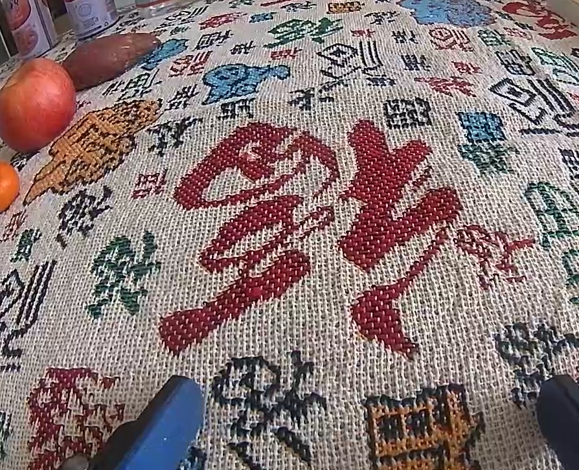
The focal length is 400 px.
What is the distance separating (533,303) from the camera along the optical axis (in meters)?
0.11

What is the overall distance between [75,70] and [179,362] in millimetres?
273

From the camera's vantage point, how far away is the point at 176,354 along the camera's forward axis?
0.407 ft

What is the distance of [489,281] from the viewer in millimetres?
120

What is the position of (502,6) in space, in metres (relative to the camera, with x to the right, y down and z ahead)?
(0.196, -0.234, 0.308)

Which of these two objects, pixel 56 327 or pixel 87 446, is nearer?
pixel 87 446

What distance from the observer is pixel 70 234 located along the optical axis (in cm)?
17.4

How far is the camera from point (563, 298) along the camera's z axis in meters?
0.11

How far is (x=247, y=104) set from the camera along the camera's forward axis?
205 millimetres

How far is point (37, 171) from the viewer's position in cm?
22.2

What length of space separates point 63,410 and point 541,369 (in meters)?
0.16

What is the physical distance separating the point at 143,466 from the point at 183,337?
5.6cm

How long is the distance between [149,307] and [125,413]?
0.04 metres

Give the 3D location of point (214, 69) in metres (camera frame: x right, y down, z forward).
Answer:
(-0.056, -0.115, 0.260)

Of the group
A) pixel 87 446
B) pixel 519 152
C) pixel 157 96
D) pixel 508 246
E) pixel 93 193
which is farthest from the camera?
pixel 157 96

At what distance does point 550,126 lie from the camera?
0.17 meters

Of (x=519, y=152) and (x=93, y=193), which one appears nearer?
(x=519, y=152)

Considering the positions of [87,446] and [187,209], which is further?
[187,209]

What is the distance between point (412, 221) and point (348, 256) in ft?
0.10

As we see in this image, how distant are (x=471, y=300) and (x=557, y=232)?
0.169 feet

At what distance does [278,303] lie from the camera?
13.0 centimetres

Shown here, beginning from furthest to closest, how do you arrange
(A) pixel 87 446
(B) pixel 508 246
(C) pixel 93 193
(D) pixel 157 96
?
(D) pixel 157 96
(C) pixel 93 193
(B) pixel 508 246
(A) pixel 87 446

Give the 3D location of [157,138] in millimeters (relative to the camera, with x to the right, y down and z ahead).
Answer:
(-74, -53, 207)
